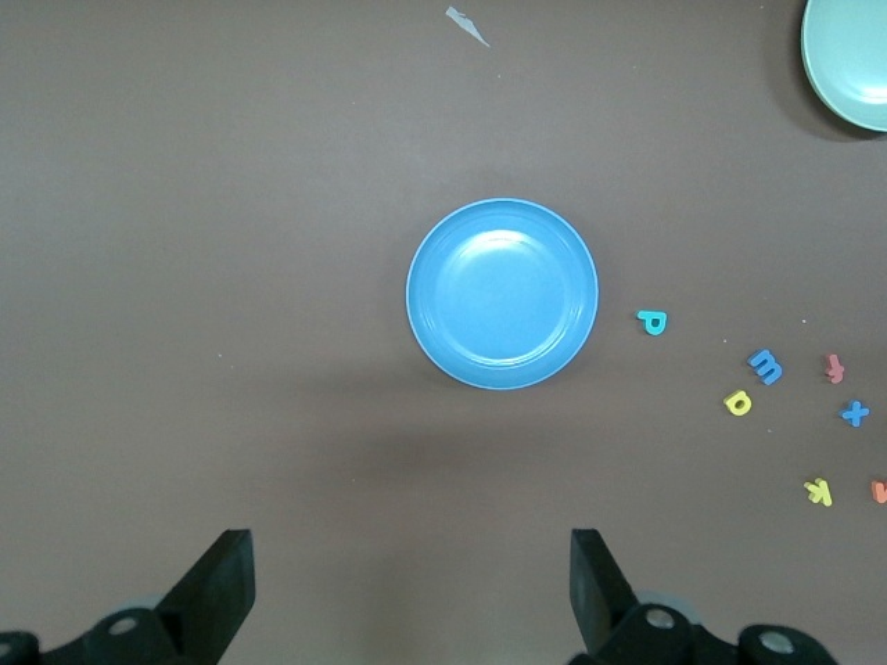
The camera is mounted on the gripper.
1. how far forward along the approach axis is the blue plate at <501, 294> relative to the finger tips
about 41.3 centimetres
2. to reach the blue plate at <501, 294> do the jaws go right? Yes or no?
yes
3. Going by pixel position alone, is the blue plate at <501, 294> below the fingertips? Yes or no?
no
